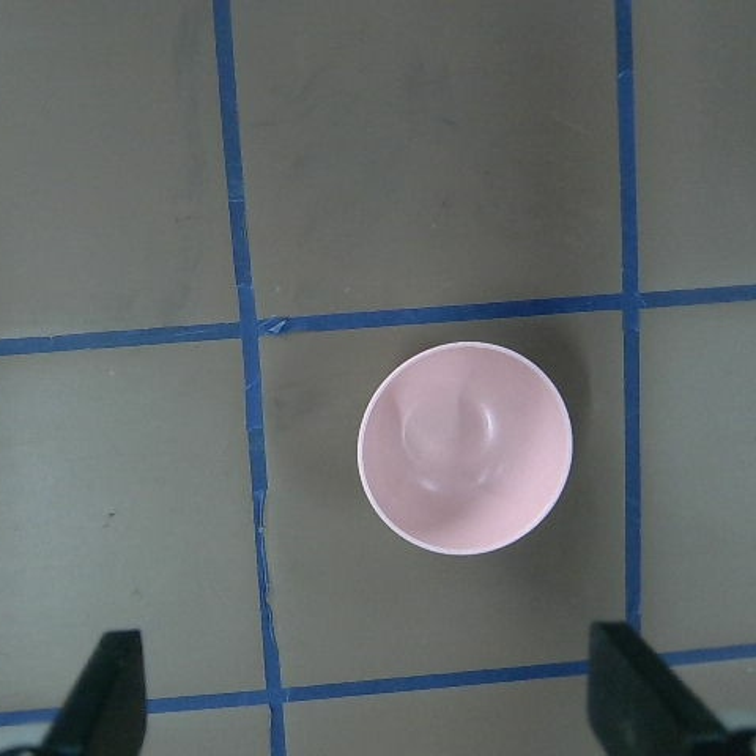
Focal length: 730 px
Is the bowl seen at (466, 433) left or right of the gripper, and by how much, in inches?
Just about 3.3 in right.
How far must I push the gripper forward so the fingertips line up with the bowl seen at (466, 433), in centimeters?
About 28.8 cm, forward only.
